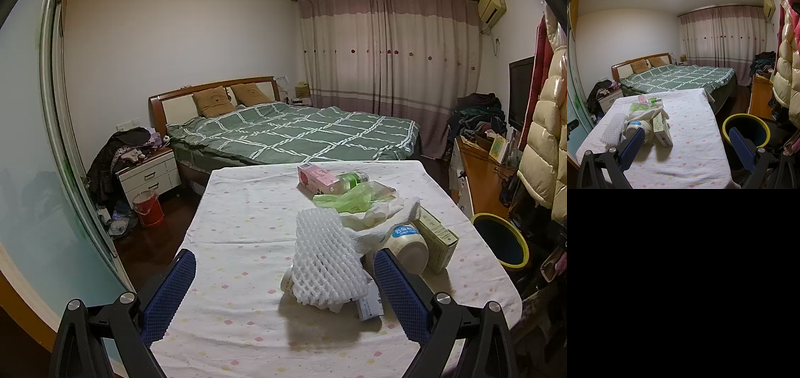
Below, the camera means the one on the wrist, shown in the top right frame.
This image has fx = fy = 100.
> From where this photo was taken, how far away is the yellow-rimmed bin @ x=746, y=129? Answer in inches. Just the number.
17.9
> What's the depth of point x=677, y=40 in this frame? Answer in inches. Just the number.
135.3
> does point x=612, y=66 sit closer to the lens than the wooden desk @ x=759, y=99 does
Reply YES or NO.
NO
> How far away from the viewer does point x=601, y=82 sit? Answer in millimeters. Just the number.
1628
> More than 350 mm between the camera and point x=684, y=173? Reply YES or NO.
NO
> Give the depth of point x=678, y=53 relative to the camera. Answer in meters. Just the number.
3.636
